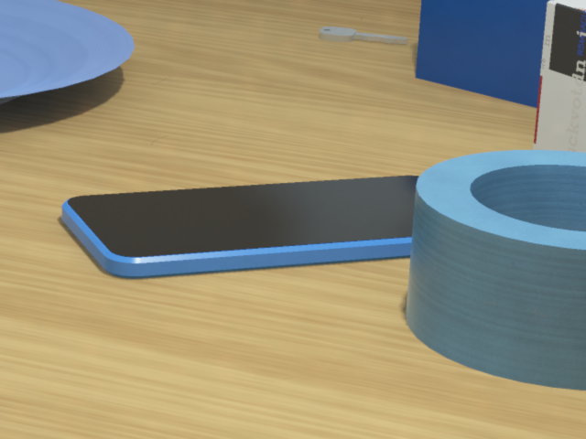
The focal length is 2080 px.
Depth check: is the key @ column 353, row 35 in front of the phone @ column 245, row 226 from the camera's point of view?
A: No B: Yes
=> A
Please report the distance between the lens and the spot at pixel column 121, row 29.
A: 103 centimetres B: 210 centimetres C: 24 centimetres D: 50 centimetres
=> A
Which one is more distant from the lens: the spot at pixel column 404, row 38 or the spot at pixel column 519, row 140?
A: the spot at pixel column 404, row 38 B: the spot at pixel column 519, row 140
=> A
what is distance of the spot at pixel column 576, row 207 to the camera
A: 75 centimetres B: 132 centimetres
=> A
